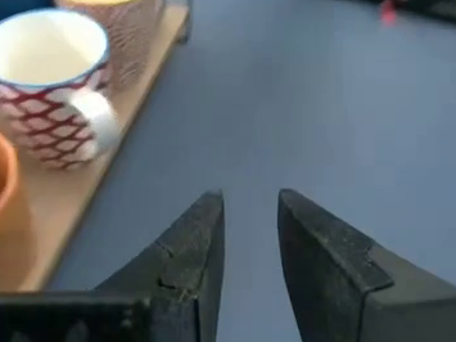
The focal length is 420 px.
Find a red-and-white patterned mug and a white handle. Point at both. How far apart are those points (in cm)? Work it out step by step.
Red-and-white patterned mug: at (44, 50), depth ≈ 27.5 cm
White handle: at (91, 104), depth ≈ 26.2 cm
Offset in the image plane ≈ 5.1 cm
Depth offset = 27.5 − 26.2 = 1.3 cm
Straight-line distance = √(offset in the image plane² + depth offset²) = √(5.1² + 1.3²) = 5.3 cm
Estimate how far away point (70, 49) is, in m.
0.279
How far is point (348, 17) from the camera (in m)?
0.614
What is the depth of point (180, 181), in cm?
38.2
